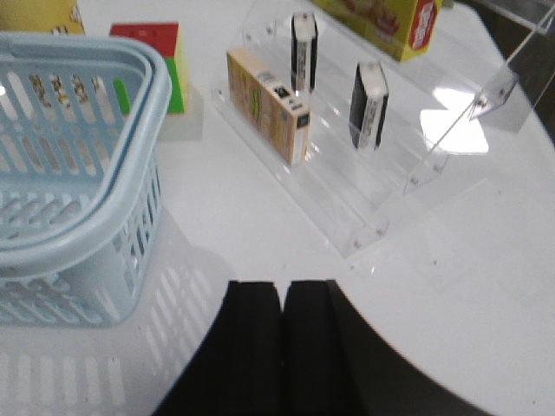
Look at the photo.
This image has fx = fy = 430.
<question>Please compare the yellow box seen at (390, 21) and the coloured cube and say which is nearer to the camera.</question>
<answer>yellow box</answer>
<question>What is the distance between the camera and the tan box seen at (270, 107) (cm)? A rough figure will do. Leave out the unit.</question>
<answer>50</answer>
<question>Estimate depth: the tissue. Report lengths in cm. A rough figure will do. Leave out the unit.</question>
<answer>40</answer>
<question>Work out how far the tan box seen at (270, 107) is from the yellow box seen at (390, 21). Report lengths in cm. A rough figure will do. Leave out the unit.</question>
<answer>16</answer>
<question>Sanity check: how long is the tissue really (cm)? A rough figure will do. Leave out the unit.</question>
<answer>8</answer>
